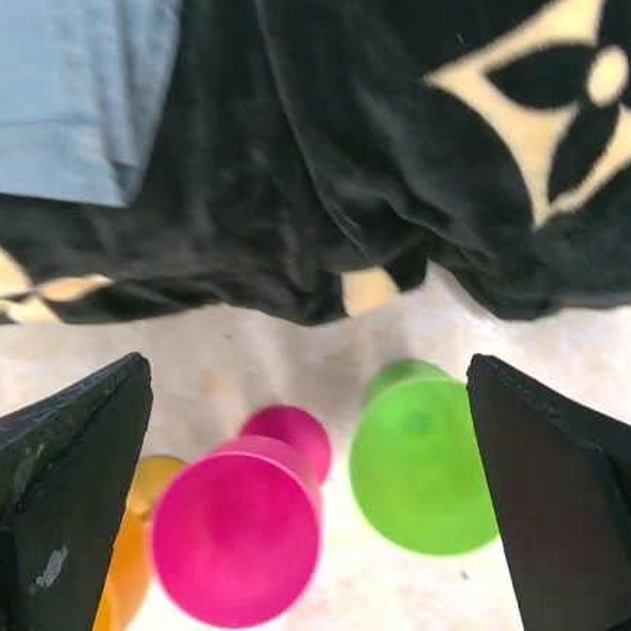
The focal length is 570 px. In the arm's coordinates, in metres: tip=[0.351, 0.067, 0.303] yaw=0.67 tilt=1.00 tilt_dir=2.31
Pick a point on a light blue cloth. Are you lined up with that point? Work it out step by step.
Light blue cloth: at (19, 52)
Where the gripper would land if it went straight down: (353, 359)
Offset right in the image: about -0.125 m
Offset up in the image: about 0.121 m
Image right, in the arm's axes = (cos(yaw), sin(yaw)) = (cos(0.67), sin(0.67)) = (0.784, 0.621)
Image up, in the arm's axes = (-sin(yaw), cos(yaw)) = (-0.621, 0.784)
Move = offset right * image right + offset up * image up = -0.125 * (0.784, 0.621) + 0.121 * (-0.621, 0.784) = (-0.173, 0.017) m
Target = tip + move = (0.351, 0.067) + (-0.173, 0.017) = (0.178, 0.084) m
Distance to move = sqrt((-0.173)^2 + 0.017^2) = 0.174 m
Lined up (within 0.02 m)? 0.174 >= 0.02, so no
